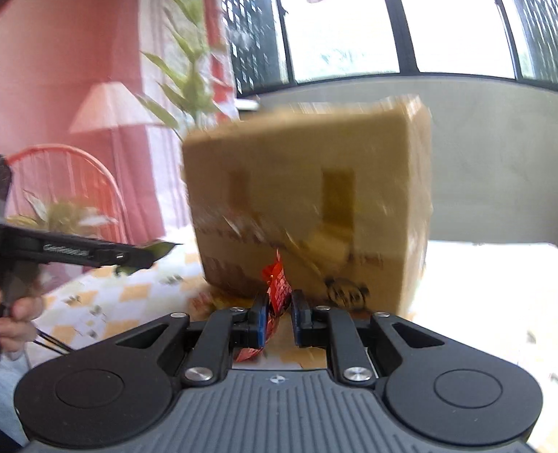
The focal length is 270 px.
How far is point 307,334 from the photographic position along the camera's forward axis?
0.093 metres

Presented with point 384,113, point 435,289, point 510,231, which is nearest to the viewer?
point 384,113

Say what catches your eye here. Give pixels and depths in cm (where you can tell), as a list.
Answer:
- lamp (109,106): 52.6 cm
- plant (186,81): 71.4 cm
- tall brown cardboard box (309,201): 24.1 cm
- thin red snack packet (275,288)

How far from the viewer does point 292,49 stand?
1.491 meters

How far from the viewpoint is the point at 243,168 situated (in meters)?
0.278

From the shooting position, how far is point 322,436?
0.124 ft

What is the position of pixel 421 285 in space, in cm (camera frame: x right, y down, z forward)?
(19.8, 8.2, 33.4)

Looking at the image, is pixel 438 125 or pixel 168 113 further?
pixel 438 125

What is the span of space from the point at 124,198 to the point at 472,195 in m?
1.600

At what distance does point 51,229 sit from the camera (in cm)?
43.9

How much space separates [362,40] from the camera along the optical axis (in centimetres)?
130.2

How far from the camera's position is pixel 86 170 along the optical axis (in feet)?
1.659

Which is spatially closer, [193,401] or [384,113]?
[193,401]

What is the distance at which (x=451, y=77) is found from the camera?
112.2 centimetres

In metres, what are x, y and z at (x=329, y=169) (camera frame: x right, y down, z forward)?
(0.042, -0.048, 0.222)

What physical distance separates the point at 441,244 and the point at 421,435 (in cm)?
49.6

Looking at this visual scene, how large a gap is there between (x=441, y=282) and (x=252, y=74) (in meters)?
1.823

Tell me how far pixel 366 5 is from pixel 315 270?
1.758m
